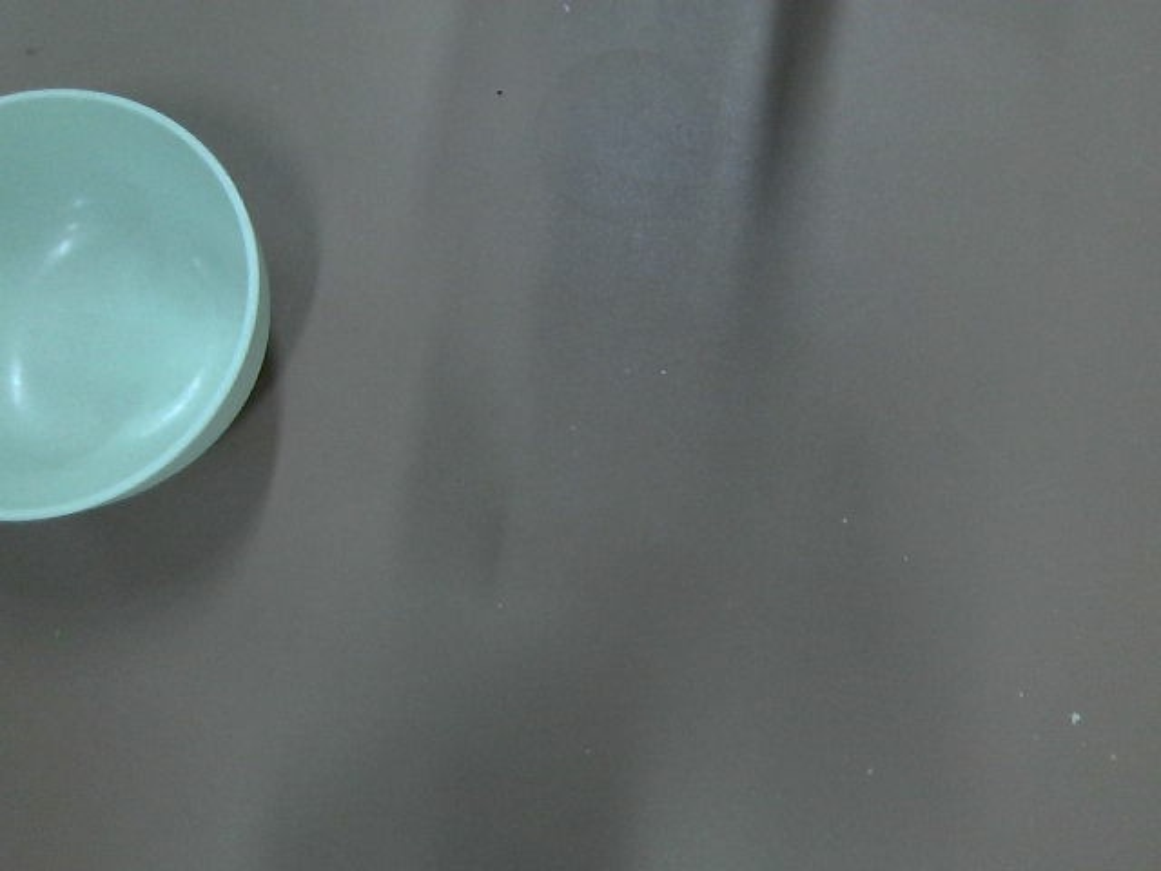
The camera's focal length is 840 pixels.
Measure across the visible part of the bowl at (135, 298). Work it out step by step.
Physical span ≈ 12.3 cm
Edges: (134, 102), (134, 492)
Span in the image = 492 - 102 = 390 px
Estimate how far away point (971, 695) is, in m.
0.287
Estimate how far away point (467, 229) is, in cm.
31.3
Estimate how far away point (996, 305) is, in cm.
30.7
